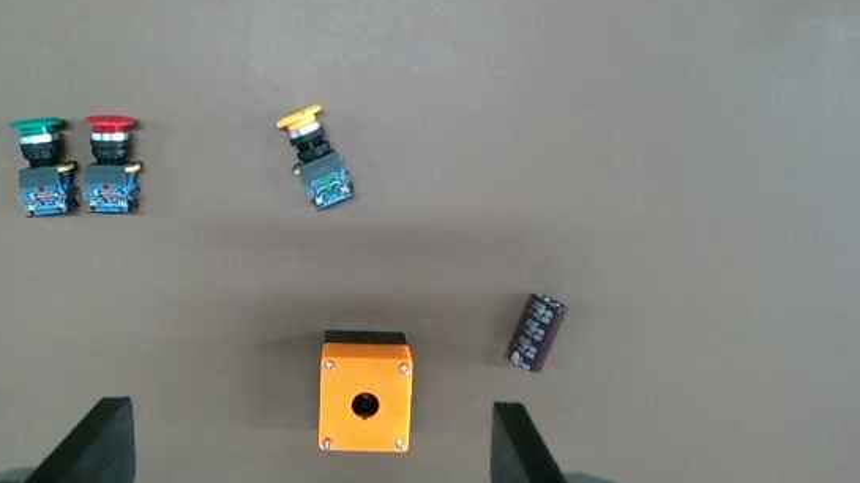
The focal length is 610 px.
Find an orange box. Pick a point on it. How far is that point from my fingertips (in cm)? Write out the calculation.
Where the fingertips would meet: pixel (318, 417), depth ≈ 16.4 cm
Orange box: pixel (366, 370), depth ≈ 47.7 cm
Ahead = object depth - fingertip depth = 47.7 - 16.4 = 31.3 cm
Right of the fingertips ≈ 1.7 cm
Down from the fingertips ≈ 7.7 cm
Total distance = √(ahead² + right² + down²) = √(31.3² + 1.7² + 7.7²) = 32.3 cm
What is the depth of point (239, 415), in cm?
54.6
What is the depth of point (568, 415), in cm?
55.1
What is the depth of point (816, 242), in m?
0.53
